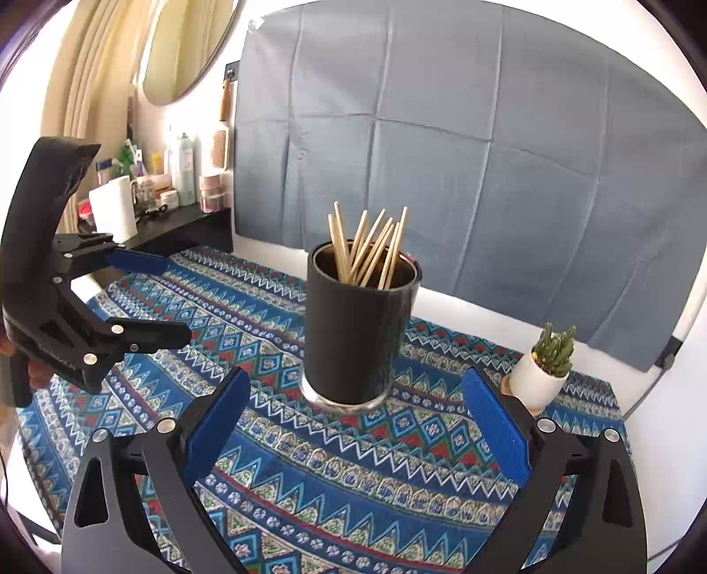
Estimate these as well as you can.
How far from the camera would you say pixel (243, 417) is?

260 mm

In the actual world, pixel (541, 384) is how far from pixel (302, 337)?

336 mm

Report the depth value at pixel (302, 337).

387 mm

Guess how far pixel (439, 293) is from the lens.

528 mm

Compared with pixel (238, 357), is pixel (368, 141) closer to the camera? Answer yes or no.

no

